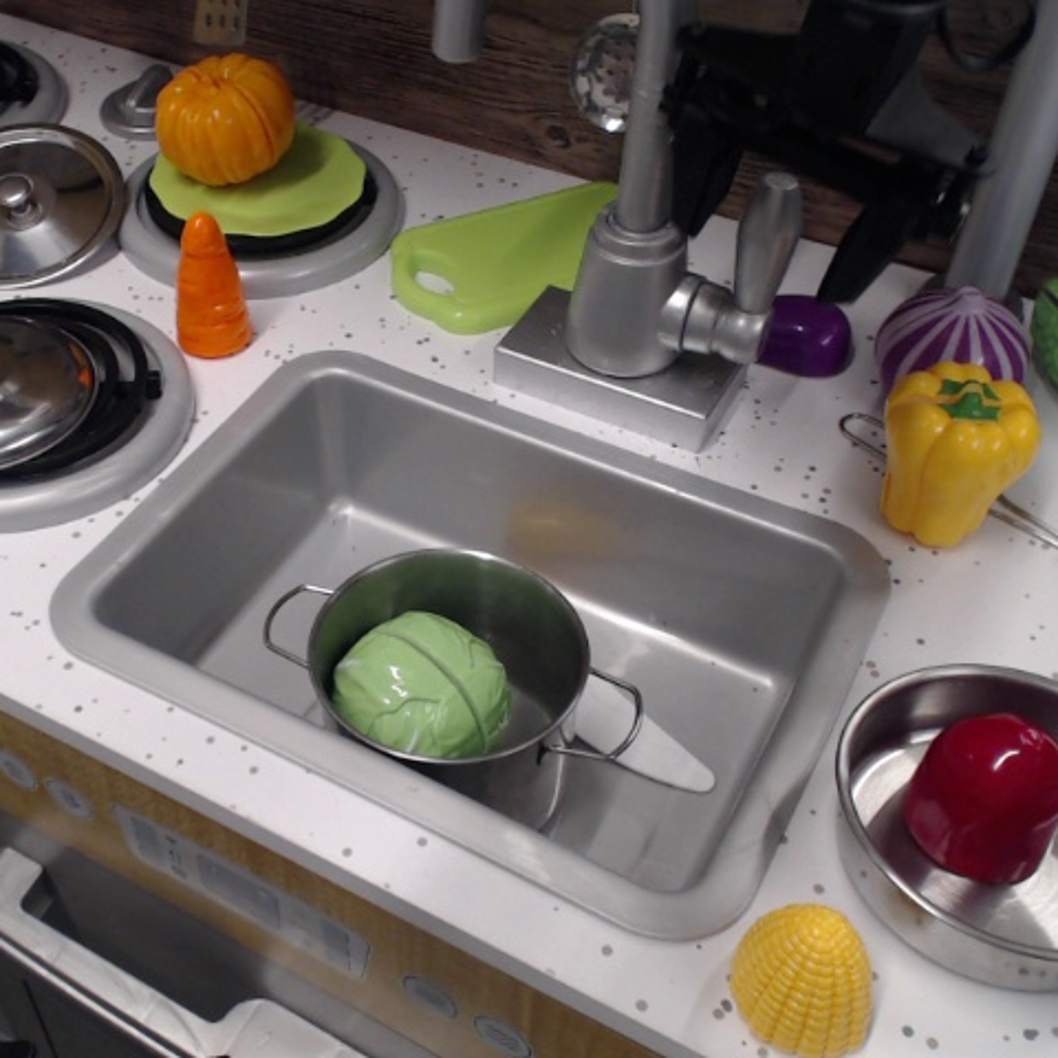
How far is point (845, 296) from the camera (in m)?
0.443
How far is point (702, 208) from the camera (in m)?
0.459
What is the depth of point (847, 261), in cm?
43.1
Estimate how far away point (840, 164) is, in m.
0.417
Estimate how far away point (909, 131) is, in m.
0.400
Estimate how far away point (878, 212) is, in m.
0.409
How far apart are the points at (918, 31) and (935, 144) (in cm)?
3.3
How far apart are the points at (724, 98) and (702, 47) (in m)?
0.018
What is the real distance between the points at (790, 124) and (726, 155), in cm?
2.7
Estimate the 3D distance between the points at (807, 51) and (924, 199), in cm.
5.9
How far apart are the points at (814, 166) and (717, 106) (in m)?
0.036
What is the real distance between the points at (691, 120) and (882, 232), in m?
0.069
